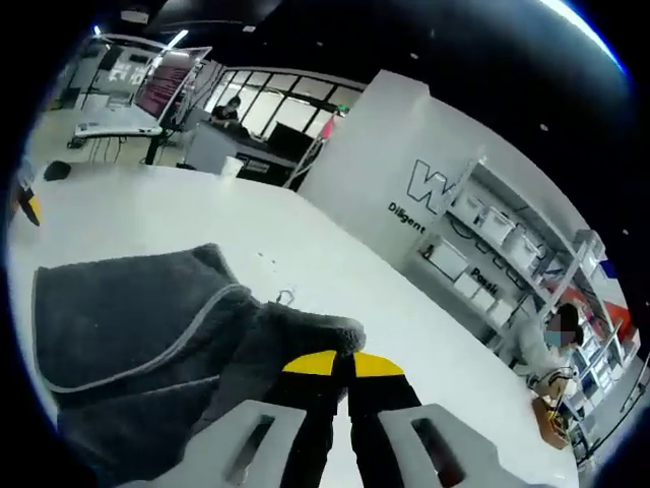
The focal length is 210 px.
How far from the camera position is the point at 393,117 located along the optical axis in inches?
88.73

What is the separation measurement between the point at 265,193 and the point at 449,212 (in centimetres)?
212.7

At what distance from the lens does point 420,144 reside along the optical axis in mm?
2236

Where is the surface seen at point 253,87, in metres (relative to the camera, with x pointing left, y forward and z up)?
(2.056, 3.856, 4.102)

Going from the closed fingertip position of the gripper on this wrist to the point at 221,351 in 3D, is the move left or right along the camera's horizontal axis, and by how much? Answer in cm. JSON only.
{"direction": "left", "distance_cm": 14.2}

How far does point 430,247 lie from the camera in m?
2.153

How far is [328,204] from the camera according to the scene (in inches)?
108.22

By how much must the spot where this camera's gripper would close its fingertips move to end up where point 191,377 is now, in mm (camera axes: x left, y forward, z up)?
(156, 24, -68)

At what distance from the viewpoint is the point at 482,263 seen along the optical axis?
2.097m

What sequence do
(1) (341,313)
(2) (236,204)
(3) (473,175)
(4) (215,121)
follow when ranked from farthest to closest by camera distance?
(4) (215,121) → (3) (473,175) → (2) (236,204) → (1) (341,313)

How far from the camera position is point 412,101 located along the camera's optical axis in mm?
2101

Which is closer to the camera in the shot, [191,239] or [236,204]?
[191,239]

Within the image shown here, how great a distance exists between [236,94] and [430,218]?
5595 millimetres

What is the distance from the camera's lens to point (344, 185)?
8.669 feet

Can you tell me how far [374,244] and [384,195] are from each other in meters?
0.615

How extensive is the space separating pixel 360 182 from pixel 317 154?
650mm

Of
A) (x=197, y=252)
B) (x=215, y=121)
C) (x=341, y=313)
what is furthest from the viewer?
(x=215, y=121)

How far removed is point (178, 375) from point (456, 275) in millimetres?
2247

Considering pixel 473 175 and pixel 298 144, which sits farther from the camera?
pixel 298 144

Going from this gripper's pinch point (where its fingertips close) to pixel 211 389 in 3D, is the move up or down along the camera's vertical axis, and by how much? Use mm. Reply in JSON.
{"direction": "down", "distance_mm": 79}

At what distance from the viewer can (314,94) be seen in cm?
327.0

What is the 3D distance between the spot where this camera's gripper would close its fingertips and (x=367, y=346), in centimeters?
27.1

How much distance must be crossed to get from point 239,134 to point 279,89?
2.525 m

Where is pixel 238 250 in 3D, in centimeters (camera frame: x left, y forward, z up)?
(19.4, 39.4, 0.6)

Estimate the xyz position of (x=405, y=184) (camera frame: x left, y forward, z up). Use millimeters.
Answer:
(-829, 2401, 831)

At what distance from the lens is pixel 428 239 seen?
7.298 ft

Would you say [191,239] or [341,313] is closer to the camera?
[191,239]
